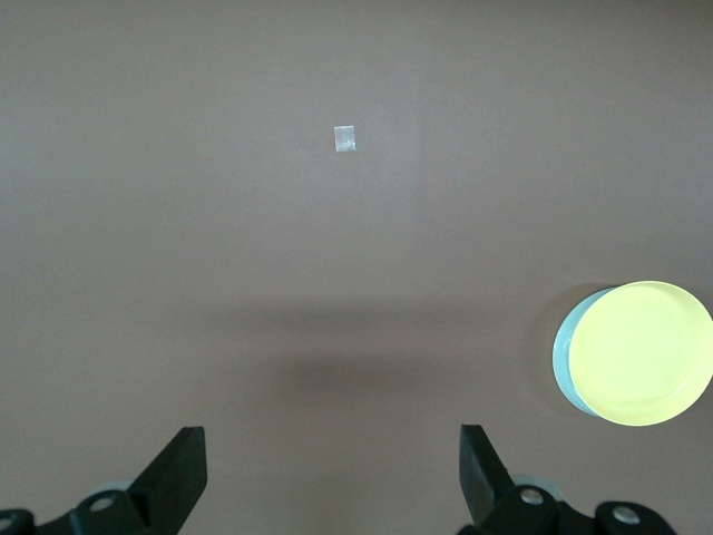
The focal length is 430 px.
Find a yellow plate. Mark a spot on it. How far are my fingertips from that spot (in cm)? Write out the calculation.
Where the fingertips would meet: at (332, 435), depth ≈ 16.4 cm
Yellow plate: at (642, 342), depth ≈ 54.4 cm
Forward = object depth − fingertip depth = 54.4 − 16.4 = 38.0 cm
Right of the fingertips ≈ 36.9 cm
Down from the fingertips ≈ 2.7 cm
Straight-line distance = √(forward² + right² + down²) = √(38.0² + 36.9² + 2.7²) = 53.0 cm
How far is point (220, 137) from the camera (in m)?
0.52
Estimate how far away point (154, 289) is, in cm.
54.7
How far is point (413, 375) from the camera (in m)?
0.56
